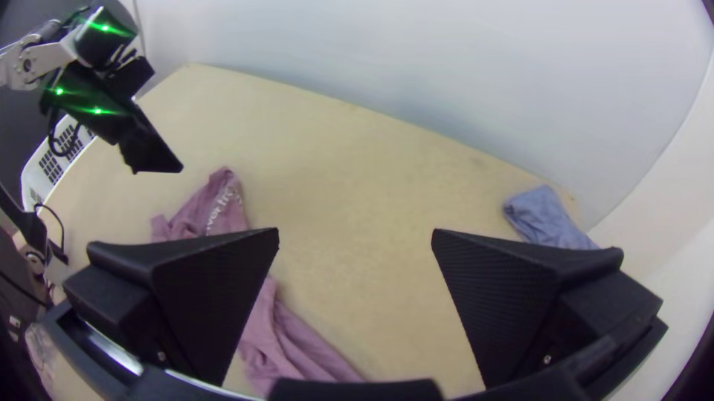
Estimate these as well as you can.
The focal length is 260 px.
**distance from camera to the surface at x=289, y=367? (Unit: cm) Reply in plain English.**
From where the picture was taken, the surface at x=289, y=367 is about 22.6 centimetres away.

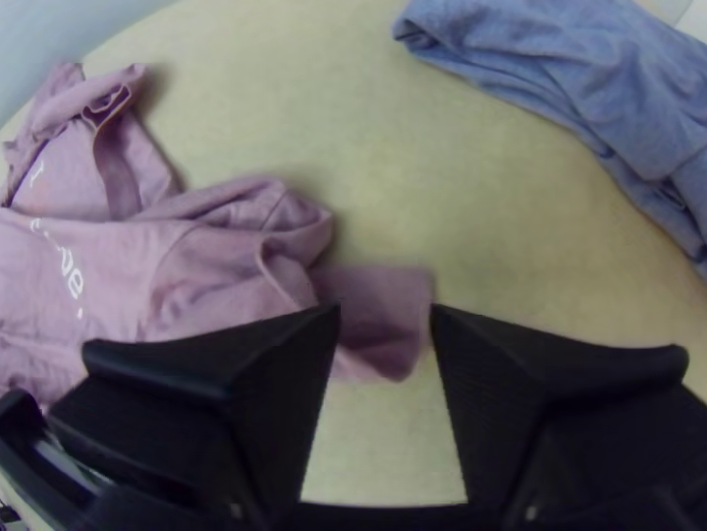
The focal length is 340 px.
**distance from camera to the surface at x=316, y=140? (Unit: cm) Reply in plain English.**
From where the picture was taken, the surface at x=316, y=140 is about 16.5 centimetres away.

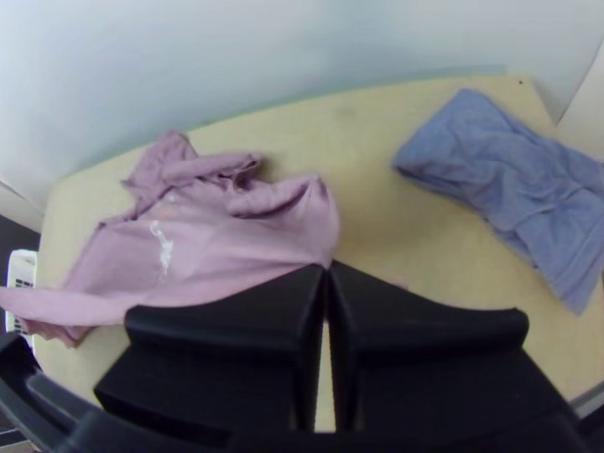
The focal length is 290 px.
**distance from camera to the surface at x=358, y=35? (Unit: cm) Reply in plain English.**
From where the picture was taken, the surface at x=358, y=35 is about 34.7 centimetres away.

